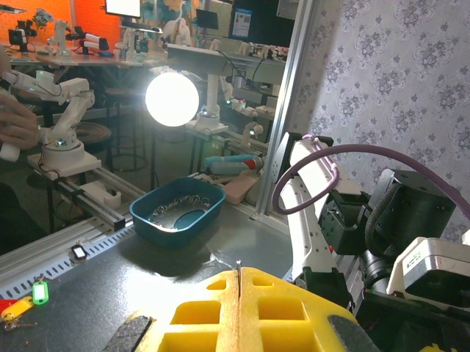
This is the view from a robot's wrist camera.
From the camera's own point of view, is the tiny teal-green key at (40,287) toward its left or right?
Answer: left
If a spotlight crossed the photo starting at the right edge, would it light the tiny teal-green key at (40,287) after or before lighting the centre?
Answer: after
